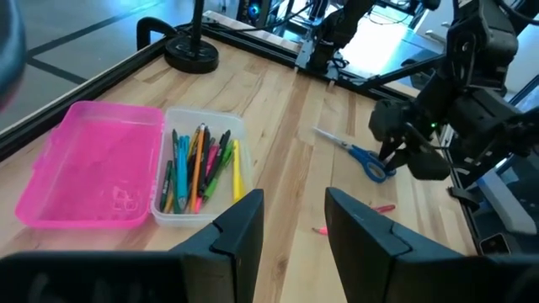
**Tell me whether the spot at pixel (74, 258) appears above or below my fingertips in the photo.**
The spot at pixel (74, 258) appears below the fingertips in the photo.

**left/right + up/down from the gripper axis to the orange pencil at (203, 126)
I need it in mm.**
The gripper should go 130 mm left and 62 mm down.

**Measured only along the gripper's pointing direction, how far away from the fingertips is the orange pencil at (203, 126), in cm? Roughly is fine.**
Around 37 cm forward.

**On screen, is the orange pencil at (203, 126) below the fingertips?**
No.

